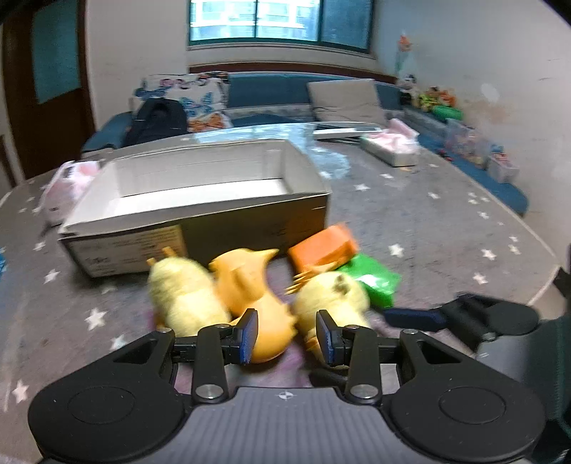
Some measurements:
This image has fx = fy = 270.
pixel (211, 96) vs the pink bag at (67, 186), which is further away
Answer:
pixel (211, 96)
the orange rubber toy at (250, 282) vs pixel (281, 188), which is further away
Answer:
pixel (281, 188)
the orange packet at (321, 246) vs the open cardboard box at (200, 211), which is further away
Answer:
orange packet
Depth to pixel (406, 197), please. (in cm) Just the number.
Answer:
41.1
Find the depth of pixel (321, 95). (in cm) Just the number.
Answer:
181.1
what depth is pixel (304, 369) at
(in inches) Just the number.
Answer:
7.8
